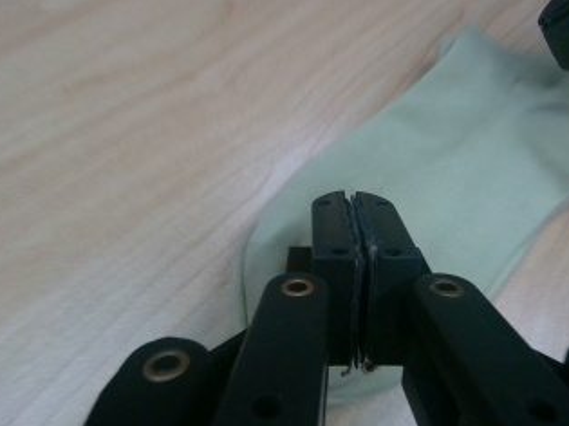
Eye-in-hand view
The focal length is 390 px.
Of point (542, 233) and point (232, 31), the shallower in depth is point (542, 233).
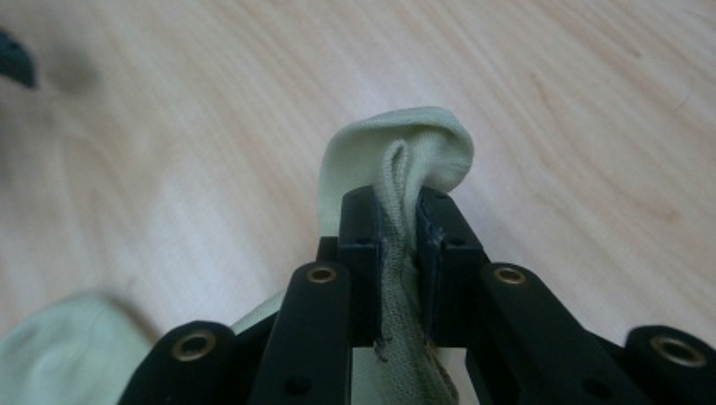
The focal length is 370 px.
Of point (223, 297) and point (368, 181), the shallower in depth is point (368, 181).
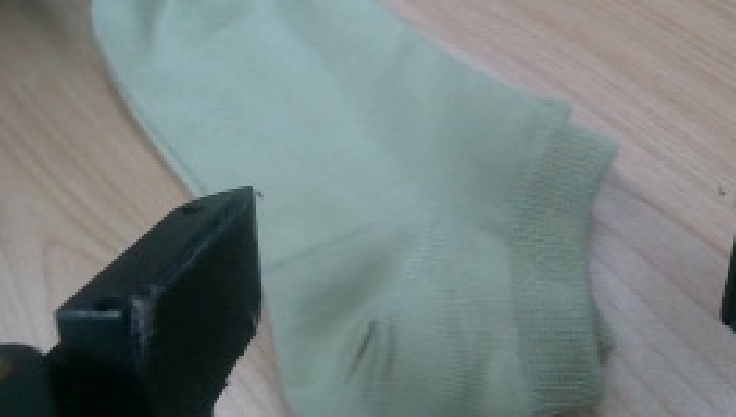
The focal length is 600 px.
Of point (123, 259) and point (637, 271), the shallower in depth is point (123, 259).
